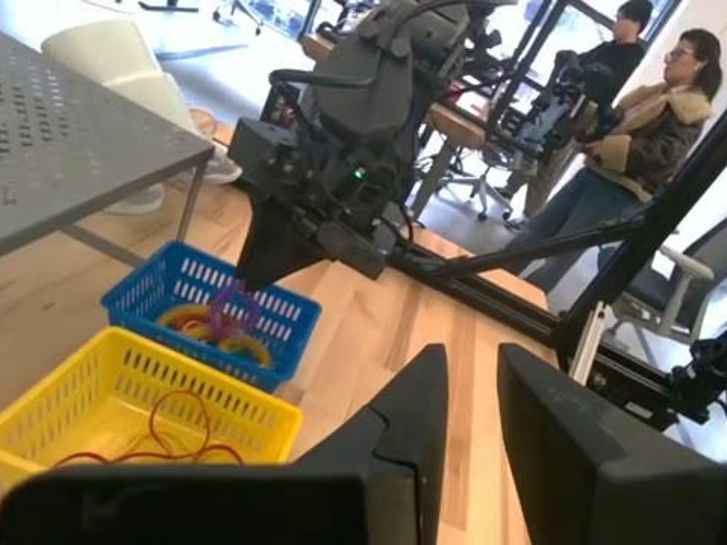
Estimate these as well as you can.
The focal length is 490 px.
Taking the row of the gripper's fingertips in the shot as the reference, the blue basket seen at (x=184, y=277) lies above it.
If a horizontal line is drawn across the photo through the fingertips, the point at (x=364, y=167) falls above it.
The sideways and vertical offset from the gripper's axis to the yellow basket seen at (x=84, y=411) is 0.25 meters to the left and 0.15 meters down.
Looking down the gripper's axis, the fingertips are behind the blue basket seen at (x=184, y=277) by 0.34 meters.
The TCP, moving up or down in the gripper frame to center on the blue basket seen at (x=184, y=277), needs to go 0.10 meters down.
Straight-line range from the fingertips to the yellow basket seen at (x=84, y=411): 0.35 meters.
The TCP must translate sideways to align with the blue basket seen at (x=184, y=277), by 0.25 meters to the left.
